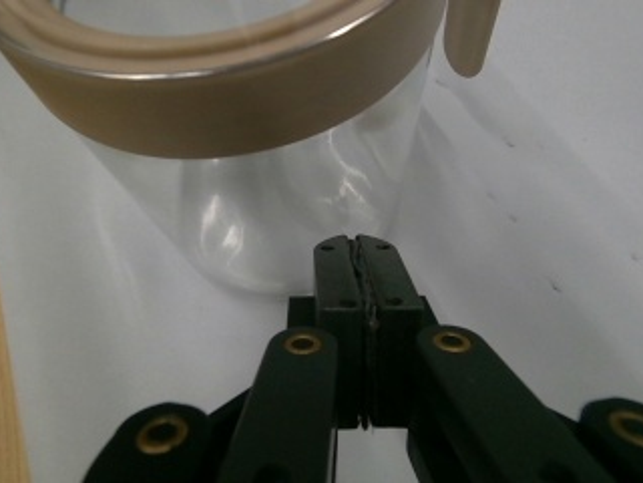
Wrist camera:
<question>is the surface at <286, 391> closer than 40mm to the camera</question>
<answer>No</answer>
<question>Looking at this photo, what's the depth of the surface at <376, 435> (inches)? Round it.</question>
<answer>5in</answer>
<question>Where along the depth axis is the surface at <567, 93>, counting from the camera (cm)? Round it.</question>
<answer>16cm</answer>
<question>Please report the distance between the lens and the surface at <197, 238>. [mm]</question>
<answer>144mm</answer>
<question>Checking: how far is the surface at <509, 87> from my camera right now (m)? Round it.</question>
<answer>0.17m</answer>
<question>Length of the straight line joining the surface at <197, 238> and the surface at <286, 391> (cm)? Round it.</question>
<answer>9cm</answer>
